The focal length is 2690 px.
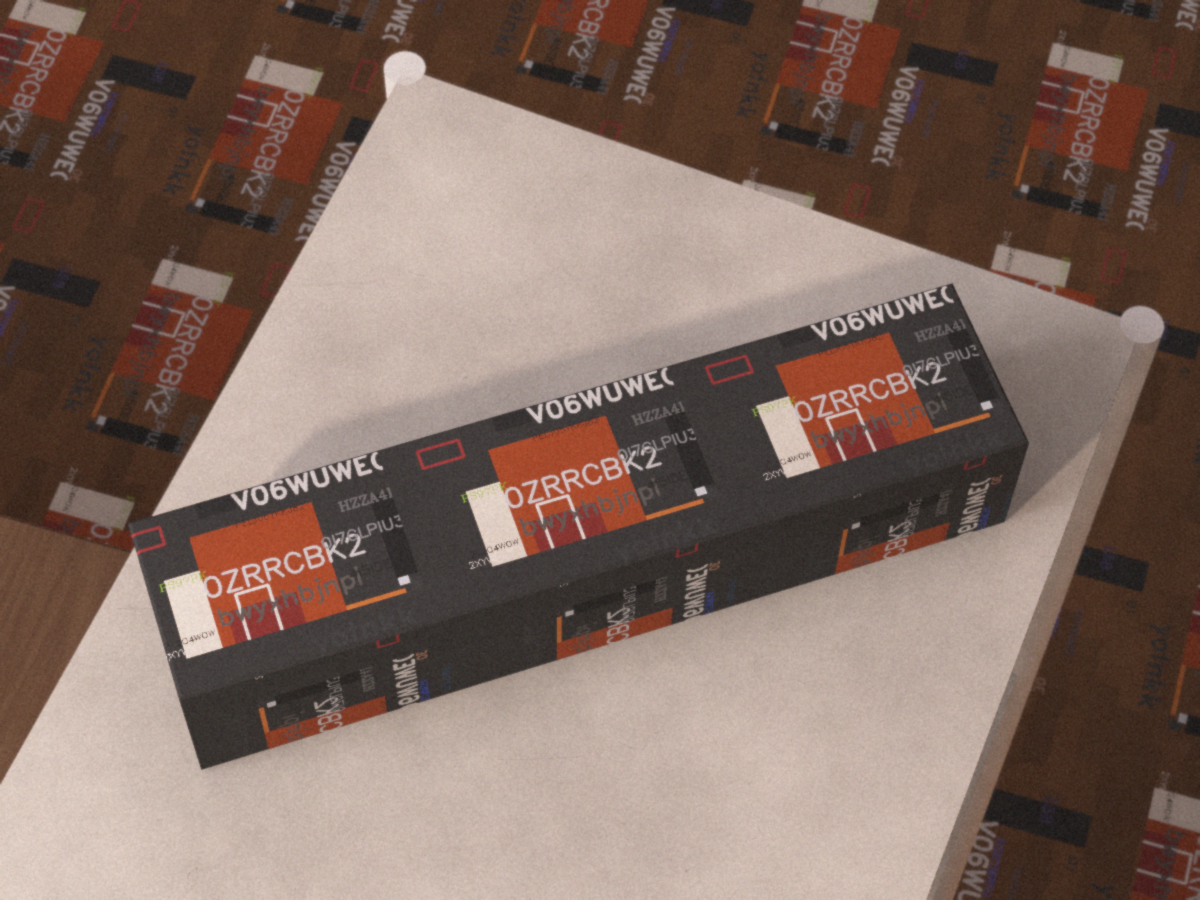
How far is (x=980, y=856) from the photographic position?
171.9 centimetres

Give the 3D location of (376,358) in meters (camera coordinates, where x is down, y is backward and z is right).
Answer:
(-0.022, -0.654, -0.054)

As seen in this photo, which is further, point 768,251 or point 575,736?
point 768,251

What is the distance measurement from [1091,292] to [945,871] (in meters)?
1.003

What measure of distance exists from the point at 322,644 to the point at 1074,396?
0.199 meters

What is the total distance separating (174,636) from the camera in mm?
574

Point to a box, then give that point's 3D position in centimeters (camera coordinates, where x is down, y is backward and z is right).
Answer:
(577, 522), at (1.6, -58.8, -0.5)

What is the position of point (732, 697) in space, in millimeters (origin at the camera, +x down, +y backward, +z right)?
(56, -612, 30)

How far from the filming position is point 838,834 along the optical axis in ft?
1.956

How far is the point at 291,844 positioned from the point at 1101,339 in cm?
23.2

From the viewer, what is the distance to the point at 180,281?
1924 mm

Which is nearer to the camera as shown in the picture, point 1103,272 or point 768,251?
point 768,251

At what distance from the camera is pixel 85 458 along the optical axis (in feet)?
6.080

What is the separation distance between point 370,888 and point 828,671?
0.115m

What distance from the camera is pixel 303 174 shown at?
1.970 m

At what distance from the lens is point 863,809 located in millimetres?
599

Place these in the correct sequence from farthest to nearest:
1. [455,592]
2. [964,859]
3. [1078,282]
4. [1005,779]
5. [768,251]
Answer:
[1078,282] > [1005,779] > [964,859] > [768,251] > [455,592]

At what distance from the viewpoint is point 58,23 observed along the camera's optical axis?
2.035 meters
